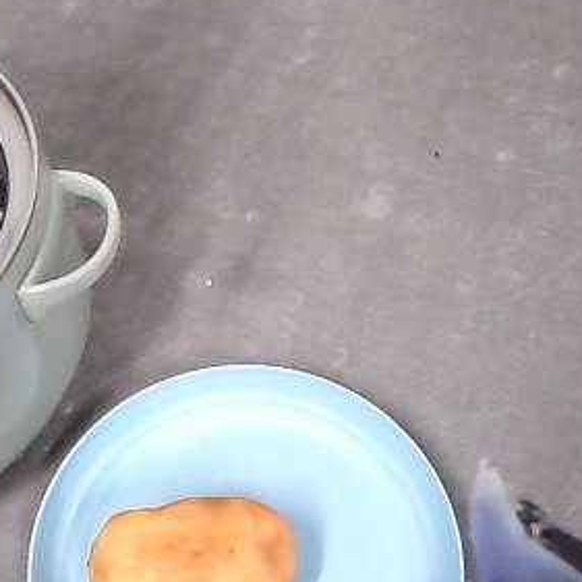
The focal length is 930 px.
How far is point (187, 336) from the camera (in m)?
0.53
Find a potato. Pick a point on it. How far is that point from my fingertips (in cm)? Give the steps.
Where the fingertips would meet: pixel (193, 514), depth ≈ 13.4 cm
Potato: pixel (199, 564), depth ≈ 39.8 cm
Ahead = object depth − fingertip depth = 39.8 − 13.4 = 26.4 cm
Right of the fingertips ≈ 0.2 cm
Down from the fingertips ≈ 7.2 cm
Distance = √(ahead² + right² + down²) = √(26.4² + 0.2² + 7.2²) = 27.4 cm
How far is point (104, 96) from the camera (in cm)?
63.6
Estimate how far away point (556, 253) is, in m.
0.53
